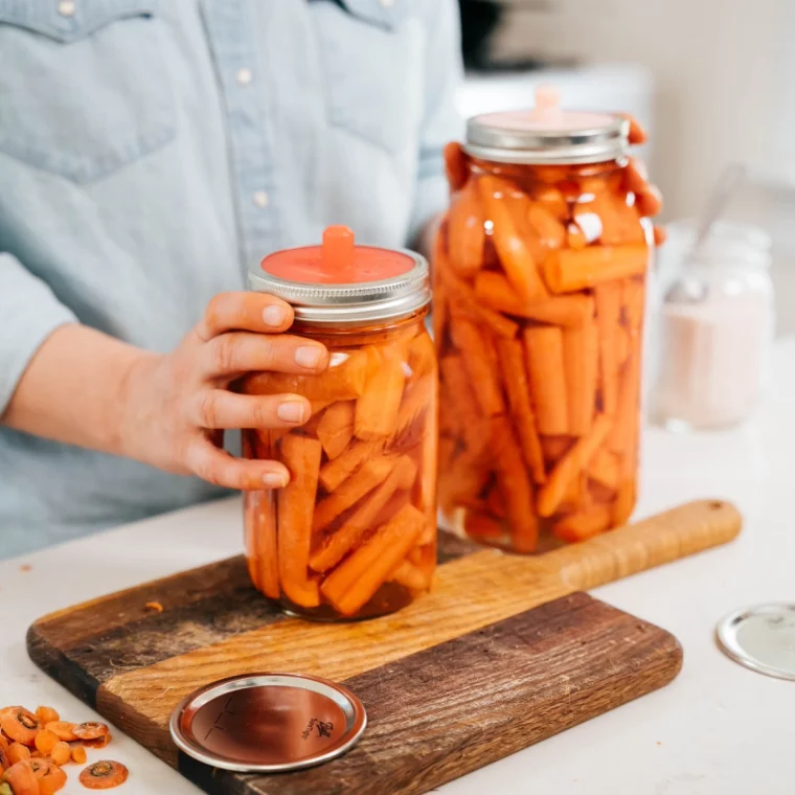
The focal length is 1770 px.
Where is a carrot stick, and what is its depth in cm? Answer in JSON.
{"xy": [297, 519], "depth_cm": 85.4}
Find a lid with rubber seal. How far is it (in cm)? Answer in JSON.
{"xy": [345, 280], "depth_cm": 83.4}
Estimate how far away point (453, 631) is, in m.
0.870
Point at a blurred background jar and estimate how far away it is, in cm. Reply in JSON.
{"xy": [711, 325], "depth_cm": 116.1}
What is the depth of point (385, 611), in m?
0.885
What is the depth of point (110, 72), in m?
1.032
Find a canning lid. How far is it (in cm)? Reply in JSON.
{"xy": [268, 722], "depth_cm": 78.6}
